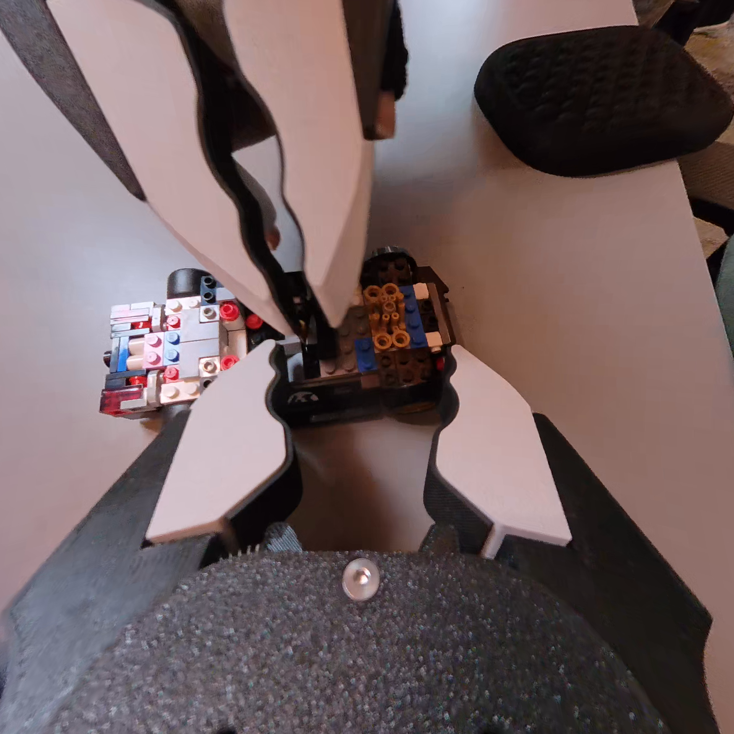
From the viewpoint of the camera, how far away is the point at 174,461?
72 mm

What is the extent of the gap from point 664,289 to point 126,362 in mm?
291

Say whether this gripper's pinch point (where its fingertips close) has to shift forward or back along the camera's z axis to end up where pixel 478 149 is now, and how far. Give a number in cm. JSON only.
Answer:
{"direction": "forward", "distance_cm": 7.5}

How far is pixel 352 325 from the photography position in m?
0.135

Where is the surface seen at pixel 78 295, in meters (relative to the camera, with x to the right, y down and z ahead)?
(-0.151, -0.037, 0.161)

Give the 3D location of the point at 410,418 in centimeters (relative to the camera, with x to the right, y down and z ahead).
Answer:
(2.1, 2.5, 15.1)

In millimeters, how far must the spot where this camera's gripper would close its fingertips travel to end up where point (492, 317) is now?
79

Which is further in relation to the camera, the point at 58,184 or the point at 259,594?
the point at 58,184

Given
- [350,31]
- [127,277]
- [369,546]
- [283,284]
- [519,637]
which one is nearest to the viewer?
[519,637]

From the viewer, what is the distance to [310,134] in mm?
78

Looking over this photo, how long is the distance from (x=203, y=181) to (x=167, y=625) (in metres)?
0.097

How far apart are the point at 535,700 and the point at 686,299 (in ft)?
0.786

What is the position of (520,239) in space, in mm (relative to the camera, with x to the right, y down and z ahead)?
(96, -80, 193)

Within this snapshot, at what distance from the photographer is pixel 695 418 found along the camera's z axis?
0.160 m

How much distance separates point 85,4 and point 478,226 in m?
0.183

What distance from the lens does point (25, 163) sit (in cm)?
18.8

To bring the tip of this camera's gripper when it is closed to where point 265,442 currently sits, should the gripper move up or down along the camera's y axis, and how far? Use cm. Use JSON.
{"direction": "down", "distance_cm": 2.8}

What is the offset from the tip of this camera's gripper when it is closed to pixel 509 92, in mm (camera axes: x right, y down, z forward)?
(100, -180, 69)

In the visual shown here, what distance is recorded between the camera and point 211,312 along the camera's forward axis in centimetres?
13.4

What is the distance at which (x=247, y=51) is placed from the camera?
71 mm

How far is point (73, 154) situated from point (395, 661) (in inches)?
11.66

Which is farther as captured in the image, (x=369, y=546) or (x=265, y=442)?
(x=369, y=546)

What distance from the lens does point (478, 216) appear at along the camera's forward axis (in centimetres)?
19.7

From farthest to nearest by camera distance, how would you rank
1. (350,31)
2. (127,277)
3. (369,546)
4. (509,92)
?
(509,92) → (127,277) → (369,546) → (350,31)

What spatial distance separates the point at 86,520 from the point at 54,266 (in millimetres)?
176

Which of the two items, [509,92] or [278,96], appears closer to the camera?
[278,96]

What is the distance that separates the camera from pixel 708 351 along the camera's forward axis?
0.570 ft
